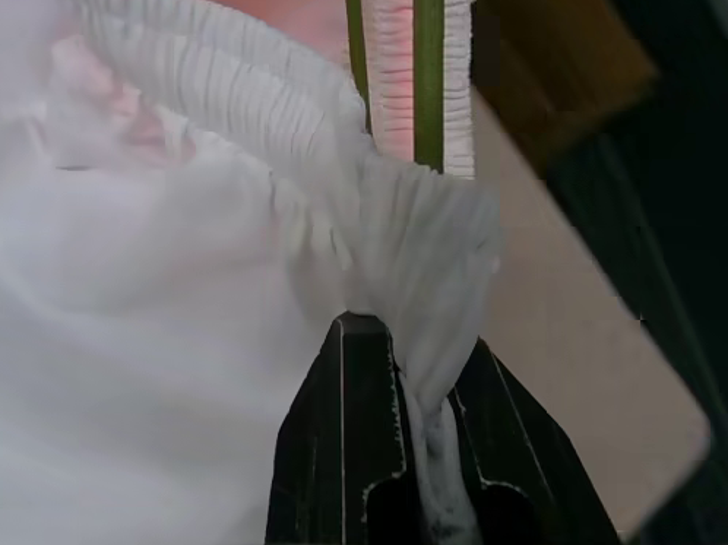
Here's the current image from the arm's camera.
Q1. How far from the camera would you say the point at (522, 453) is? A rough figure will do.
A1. About 6 centimeters.

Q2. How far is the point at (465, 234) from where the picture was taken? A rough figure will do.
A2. About 7 centimeters.

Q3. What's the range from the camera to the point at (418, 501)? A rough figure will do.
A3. About 6 centimeters.

